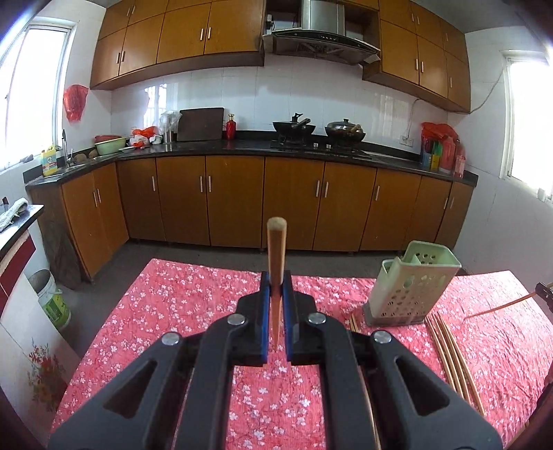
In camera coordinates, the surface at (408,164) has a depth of 1.44 meters.
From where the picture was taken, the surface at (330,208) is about 1.39 meters away.
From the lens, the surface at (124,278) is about 1.13 meters away.
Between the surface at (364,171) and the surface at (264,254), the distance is 0.91 meters.
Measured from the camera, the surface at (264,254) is 1.56 meters away.
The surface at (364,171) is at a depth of 1.27 meters.
